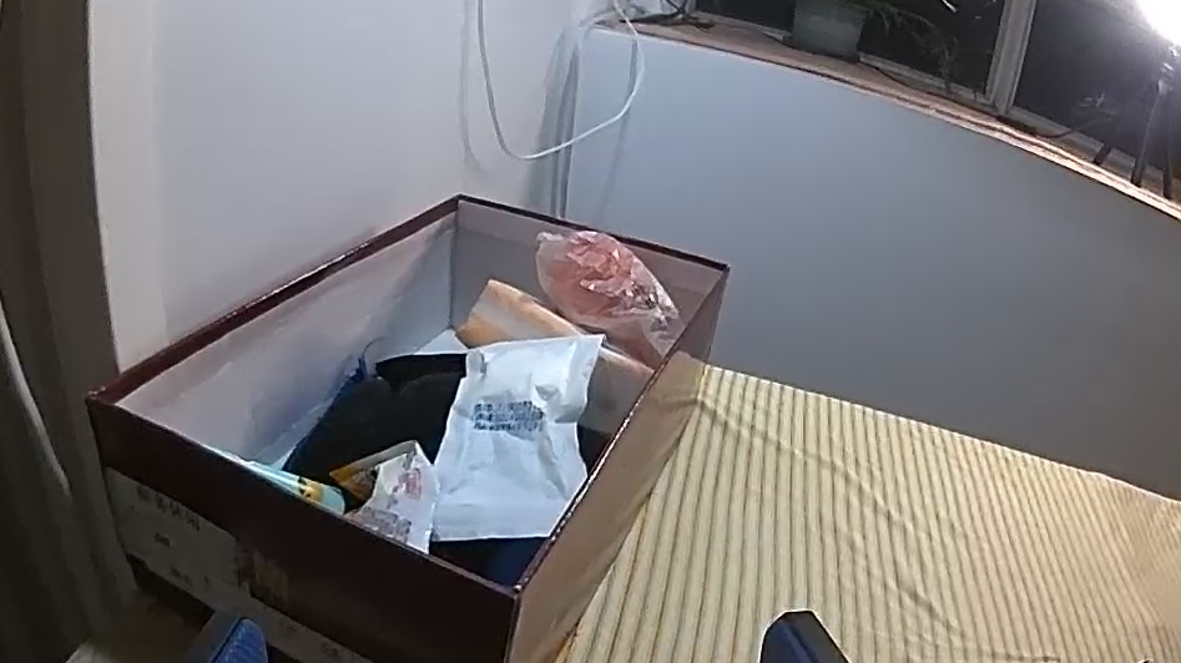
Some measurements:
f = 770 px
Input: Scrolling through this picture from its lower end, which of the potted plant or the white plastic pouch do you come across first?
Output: The white plastic pouch.
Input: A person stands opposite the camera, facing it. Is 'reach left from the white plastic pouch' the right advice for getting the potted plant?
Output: Yes.
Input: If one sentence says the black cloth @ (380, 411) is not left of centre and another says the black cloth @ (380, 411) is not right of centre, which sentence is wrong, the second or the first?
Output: The first.
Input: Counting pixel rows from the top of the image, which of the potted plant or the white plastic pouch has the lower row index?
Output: The potted plant.
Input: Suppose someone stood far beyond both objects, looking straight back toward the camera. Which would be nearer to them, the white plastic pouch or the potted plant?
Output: The potted plant.
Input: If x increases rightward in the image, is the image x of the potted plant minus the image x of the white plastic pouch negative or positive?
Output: Positive.
